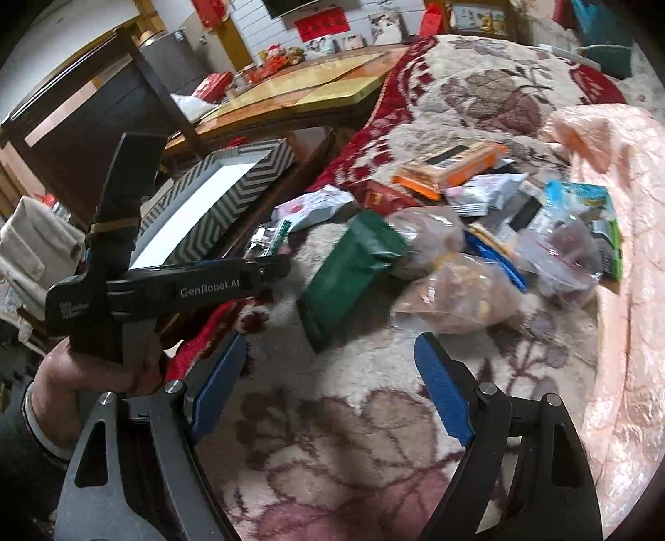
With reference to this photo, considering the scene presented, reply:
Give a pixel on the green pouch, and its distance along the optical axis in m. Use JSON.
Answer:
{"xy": [349, 270], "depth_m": 0.162}

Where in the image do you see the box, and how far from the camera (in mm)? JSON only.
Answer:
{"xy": [233, 187], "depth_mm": 268}

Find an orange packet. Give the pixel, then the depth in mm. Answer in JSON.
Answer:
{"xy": [449, 166], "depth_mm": 194}

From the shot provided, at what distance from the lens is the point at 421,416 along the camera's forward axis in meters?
0.13

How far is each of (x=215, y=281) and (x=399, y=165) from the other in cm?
23.5

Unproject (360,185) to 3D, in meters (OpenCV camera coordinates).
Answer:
(0.027, -0.074, 0.210)

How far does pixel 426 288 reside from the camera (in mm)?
127

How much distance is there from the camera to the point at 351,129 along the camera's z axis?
0.54 metres

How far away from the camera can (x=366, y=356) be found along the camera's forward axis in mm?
160

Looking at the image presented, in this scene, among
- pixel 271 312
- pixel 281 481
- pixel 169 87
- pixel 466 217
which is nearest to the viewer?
pixel 281 481

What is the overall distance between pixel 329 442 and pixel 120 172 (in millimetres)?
190

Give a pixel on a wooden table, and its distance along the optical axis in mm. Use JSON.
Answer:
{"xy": [316, 83], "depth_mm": 620}

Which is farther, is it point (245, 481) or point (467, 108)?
point (467, 108)

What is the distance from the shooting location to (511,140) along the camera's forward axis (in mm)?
237

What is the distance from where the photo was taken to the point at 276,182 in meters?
0.31

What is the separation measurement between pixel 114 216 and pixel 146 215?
1.188ft

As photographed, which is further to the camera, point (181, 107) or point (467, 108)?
point (181, 107)

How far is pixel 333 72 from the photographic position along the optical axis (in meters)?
0.69

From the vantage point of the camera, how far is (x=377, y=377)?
149 millimetres

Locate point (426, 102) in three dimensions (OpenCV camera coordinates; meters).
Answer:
(0.164, -0.287, 0.342)

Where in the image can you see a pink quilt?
[624, 291]

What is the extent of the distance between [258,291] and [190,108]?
1.53 meters
